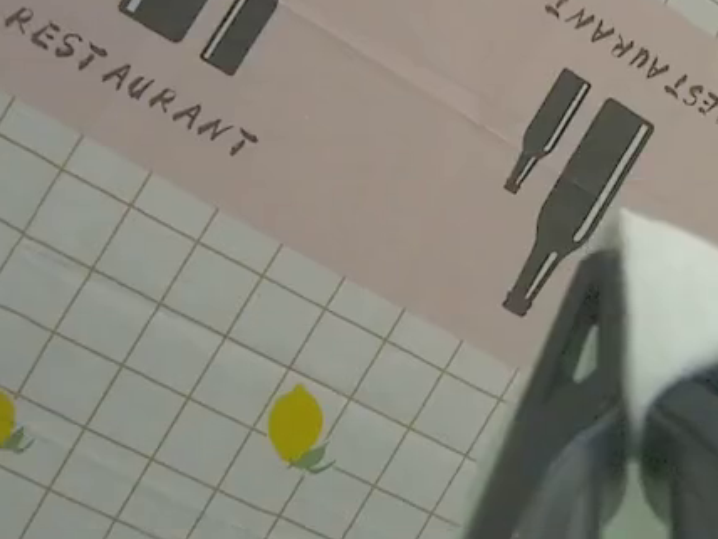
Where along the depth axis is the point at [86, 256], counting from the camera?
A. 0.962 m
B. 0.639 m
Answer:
B
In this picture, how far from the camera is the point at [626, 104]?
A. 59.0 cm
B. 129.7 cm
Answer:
A
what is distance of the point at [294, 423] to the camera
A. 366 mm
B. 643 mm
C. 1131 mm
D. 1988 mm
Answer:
B
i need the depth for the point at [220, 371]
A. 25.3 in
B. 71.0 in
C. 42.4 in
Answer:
A
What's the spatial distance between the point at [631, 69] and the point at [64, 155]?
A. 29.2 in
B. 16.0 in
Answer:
B
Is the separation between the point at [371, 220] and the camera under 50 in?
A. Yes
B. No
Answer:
A
